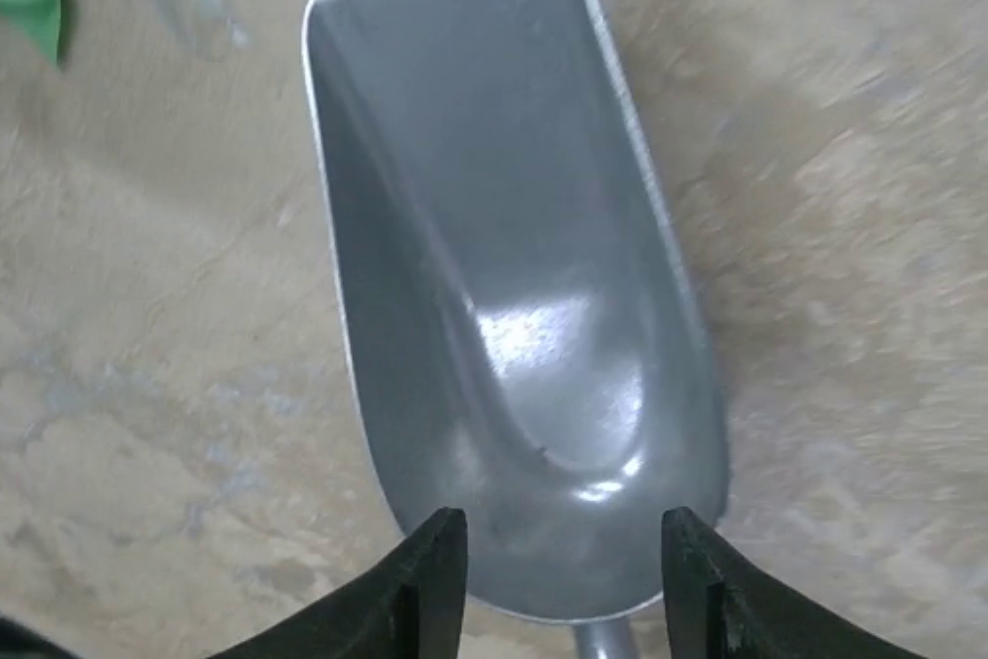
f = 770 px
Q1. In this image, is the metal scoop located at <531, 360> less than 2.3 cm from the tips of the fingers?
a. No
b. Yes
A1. a. No

